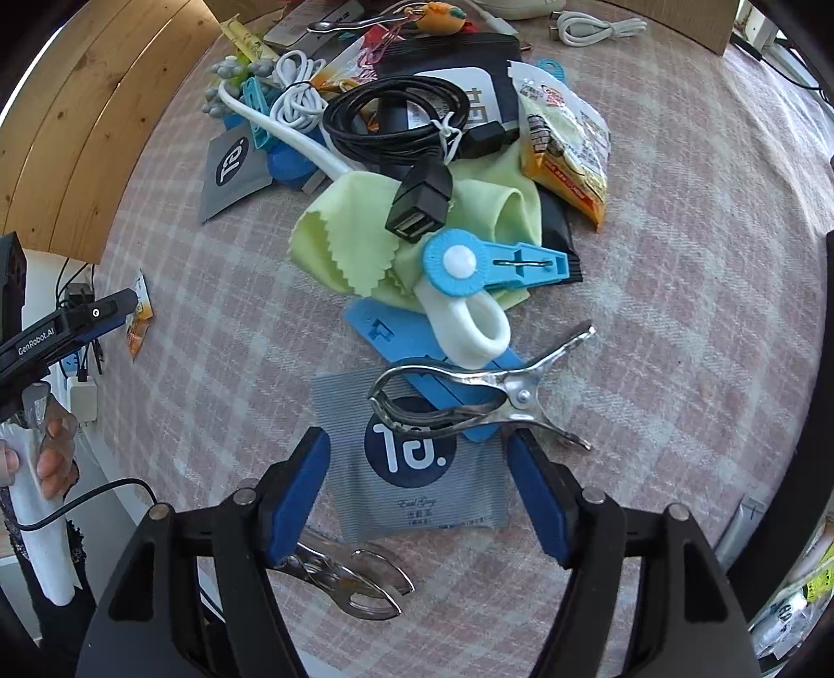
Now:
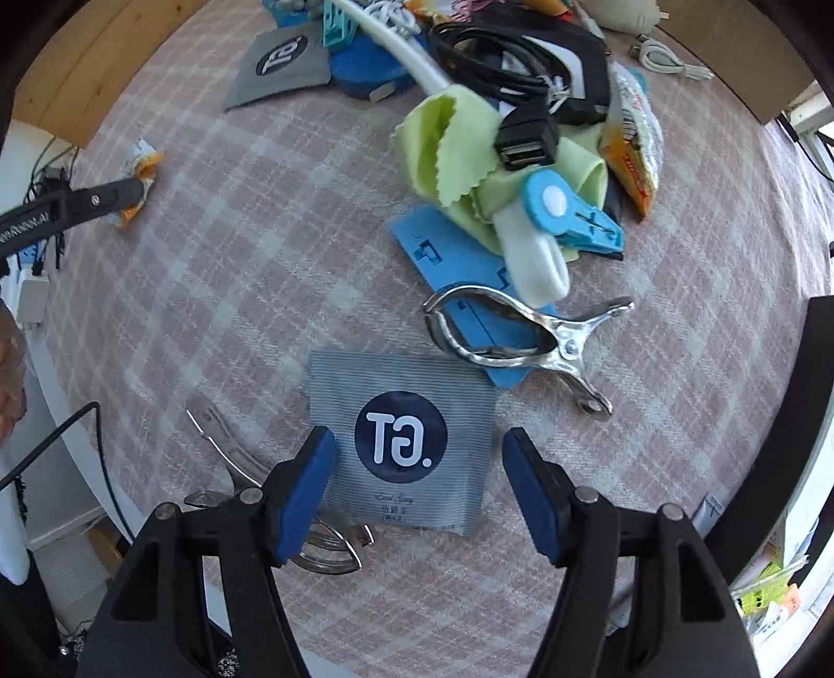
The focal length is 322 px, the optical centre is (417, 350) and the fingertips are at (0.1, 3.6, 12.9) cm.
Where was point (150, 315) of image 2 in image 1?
[185, 413]
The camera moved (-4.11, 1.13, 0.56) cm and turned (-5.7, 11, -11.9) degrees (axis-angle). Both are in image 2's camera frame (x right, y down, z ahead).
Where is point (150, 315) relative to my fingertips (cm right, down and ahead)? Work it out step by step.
Same point in image 1: (185, 413)
Lens distortion: large, but it has little effect on this depth
With the camera's turn undone = (185, 413) rotated by (5.7, -11, 11.9) degrees = (71, 324)
Parallax in x = 71 - 150 = -79 px
Pixels from centre = 71 - 417 = -346 px
Depth = (focal length * move right - pixels from centre * move ahead) / parallax = (322 * (-4.11) - (-346) * 0.56) / (-79) = (-1323.42 - (-193.76)) / (-79) = -1129.66 / (-79) = 14.3 cm
Right of the camera: about -16.0 cm
Down from the camera: about -2.1 cm
From the fingertips = (right, down, depth) - fingertips = (-16.0, -2.1, 14.3) - (0.1, 3.6, 12.9) = (-16.1, -5.7, 1.4) cm
Between the fingers? no
